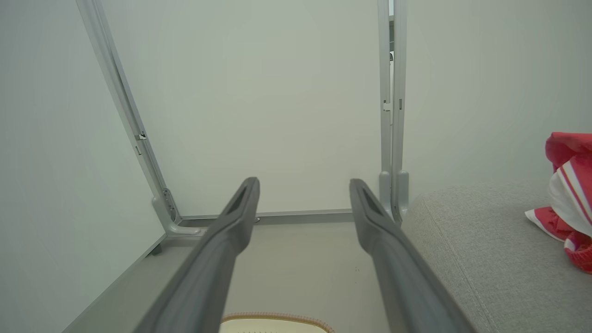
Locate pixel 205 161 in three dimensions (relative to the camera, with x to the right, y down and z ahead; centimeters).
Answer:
(-37.7, -1.5, 95.2)

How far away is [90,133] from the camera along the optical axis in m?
0.692

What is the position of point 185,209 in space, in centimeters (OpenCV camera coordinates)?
(-51.9, 20.8, 106.4)

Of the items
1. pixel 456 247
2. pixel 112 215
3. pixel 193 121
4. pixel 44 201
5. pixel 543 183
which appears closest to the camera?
pixel 456 247

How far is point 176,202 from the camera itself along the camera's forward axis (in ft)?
3.459

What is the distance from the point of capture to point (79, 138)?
25.94 inches

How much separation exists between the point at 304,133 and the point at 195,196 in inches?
22.80

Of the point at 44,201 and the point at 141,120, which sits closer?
the point at 44,201

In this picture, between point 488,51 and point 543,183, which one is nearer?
point 543,183

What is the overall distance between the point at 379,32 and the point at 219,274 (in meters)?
0.820

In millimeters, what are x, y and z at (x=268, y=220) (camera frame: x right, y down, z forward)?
(-126, 261, 1070)

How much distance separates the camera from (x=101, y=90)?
73.3cm

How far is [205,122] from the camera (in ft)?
2.909

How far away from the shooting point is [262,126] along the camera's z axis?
33.81 inches

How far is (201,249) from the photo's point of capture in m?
0.074

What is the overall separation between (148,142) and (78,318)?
632 millimetres

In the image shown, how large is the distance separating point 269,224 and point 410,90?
783 millimetres

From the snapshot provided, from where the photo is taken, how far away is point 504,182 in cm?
44.3

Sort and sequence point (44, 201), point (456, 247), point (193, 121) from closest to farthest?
point (456, 247) < point (44, 201) < point (193, 121)

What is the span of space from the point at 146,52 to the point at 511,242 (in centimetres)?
112.3

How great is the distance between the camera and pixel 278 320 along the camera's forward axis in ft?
1.547

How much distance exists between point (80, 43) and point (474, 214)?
112.3cm
